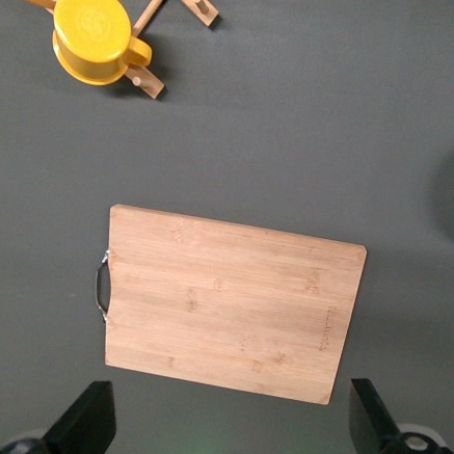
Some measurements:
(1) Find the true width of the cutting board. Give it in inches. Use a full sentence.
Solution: The span of the cutting board from edge to edge is 12.7 inches.
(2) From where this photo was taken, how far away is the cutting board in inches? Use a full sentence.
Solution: From the viewpoint of this photo, the cutting board is 21.3 inches away.
